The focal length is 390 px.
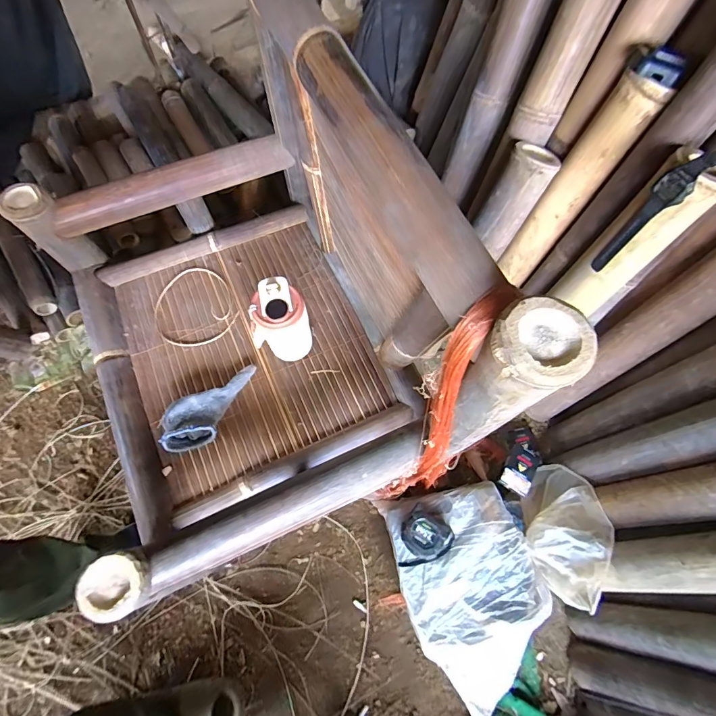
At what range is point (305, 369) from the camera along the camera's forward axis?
689 millimetres

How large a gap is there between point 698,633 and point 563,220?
0.675m

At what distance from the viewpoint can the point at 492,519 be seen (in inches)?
30.98

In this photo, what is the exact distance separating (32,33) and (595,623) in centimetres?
205.9

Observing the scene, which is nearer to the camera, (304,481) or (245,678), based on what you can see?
(304,481)

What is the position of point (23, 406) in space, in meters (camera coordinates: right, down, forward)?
(-0.824, 0.121, 0.967)

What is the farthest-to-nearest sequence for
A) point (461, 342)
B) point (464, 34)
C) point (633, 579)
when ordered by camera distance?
1. point (464, 34)
2. point (633, 579)
3. point (461, 342)

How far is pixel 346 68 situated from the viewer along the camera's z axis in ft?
1.318

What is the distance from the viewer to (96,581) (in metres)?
0.436

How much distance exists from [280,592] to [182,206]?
0.804m

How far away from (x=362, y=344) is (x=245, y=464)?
0.283m

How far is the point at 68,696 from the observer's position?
30.57 inches

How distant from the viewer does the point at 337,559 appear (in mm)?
876

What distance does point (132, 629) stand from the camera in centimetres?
81.7

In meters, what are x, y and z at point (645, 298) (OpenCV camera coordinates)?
(0.510, -0.105, 0.697)

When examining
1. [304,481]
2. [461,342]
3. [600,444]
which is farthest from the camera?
[600,444]

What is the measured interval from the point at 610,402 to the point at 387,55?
1.140m

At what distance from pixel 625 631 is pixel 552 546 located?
6.51 inches

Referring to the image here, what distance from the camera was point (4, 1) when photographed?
1.078m

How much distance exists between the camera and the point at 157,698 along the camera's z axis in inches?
29.32

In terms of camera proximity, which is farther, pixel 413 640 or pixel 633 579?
pixel 413 640

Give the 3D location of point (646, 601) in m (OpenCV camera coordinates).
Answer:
(0.515, 0.435, 0.701)

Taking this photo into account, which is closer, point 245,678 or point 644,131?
point 644,131
